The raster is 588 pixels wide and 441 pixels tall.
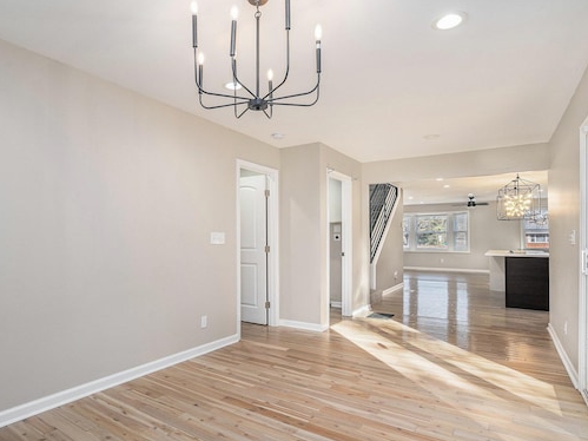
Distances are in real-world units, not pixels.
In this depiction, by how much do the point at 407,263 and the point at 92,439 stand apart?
514 inches

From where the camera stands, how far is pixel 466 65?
113 inches

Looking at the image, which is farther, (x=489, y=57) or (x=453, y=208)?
(x=453, y=208)

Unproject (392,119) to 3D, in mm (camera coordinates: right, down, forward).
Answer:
(1041, -1070, 4102)

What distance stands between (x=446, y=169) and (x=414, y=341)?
264cm

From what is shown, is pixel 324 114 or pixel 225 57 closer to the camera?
pixel 225 57

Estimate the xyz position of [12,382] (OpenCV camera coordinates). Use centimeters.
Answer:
(-186, 107, 235)

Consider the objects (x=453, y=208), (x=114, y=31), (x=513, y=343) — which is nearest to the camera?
(x=114, y=31)

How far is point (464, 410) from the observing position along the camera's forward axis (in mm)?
2735

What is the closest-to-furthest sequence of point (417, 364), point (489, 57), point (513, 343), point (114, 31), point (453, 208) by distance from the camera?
point (114, 31) → point (489, 57) → point (417, 364) → point (513, 343) → point (453, 208)

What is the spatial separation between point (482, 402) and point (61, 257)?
129 inches

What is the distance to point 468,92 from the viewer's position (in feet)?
11.1

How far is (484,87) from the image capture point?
331 centimetres

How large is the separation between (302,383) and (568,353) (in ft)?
8.21

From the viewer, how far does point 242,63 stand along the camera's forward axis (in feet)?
9.13

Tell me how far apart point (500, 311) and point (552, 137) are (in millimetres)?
2906

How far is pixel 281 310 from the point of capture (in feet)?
17.0

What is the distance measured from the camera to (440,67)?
2.90 meters

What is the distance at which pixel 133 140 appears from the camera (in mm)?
3207

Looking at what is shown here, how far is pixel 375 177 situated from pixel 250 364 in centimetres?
381

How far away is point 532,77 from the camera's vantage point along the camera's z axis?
10.2ft

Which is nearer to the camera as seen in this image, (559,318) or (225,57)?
(225,57)

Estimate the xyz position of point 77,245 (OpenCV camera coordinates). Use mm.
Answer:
(-1645, 192, 2746)
